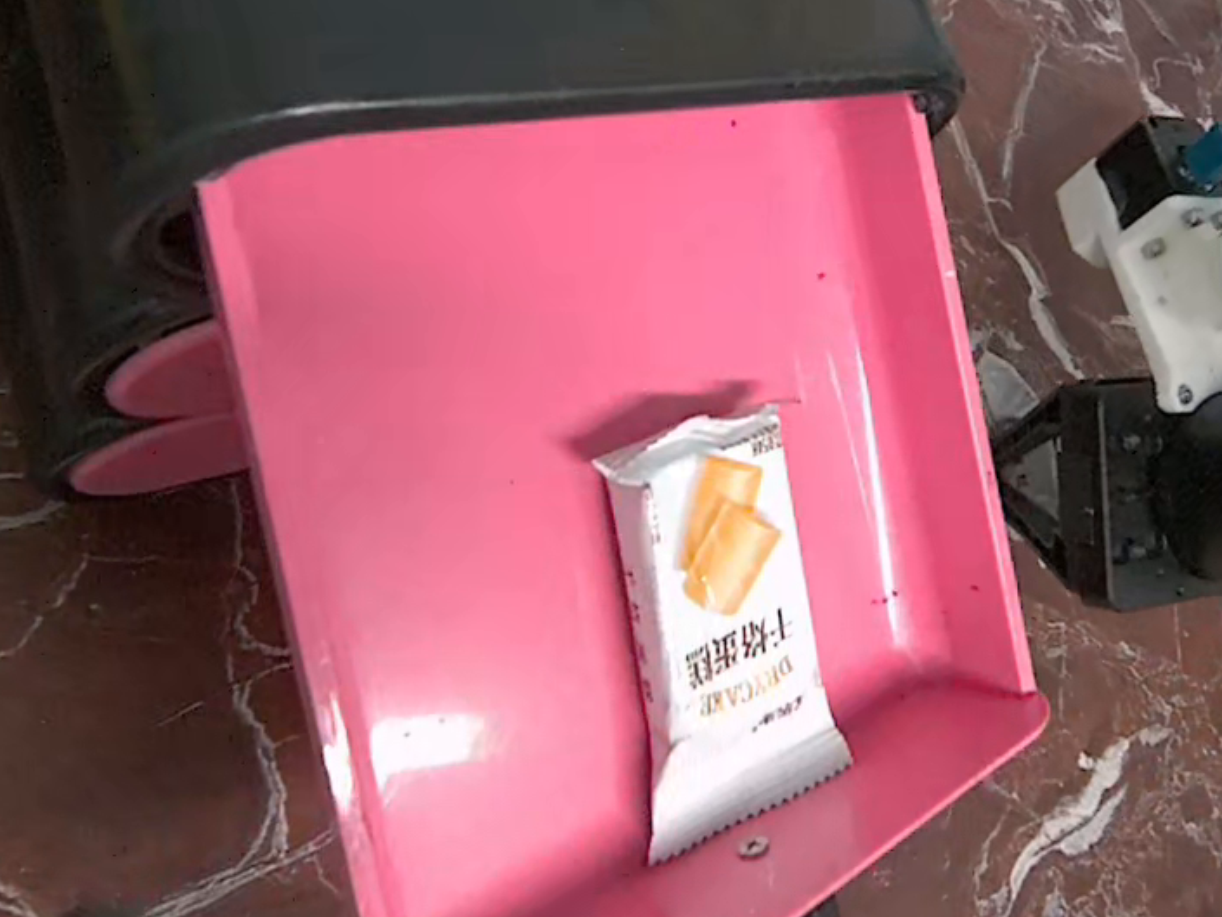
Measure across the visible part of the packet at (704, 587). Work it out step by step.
Actual size: about 8.4 cm
Opposite edges: (672, 429), (751, 816)
Size in the image = sqrt((751 - 672)^2 + (816 - 429)^2) = 395 px
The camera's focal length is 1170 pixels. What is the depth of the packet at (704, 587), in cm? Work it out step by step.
Distance from the camera = focal length * actual size / size in the image = 1170 * 8.4 / 395 = 24.9 cm
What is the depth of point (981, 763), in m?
0.271
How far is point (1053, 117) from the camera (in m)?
0.628
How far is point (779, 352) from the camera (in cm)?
29.0
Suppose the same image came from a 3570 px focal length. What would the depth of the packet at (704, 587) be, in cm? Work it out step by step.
Distance from the camera = focal length * actual size / size in the image = 3570 * 8.4 / 395 = 75.9 cm
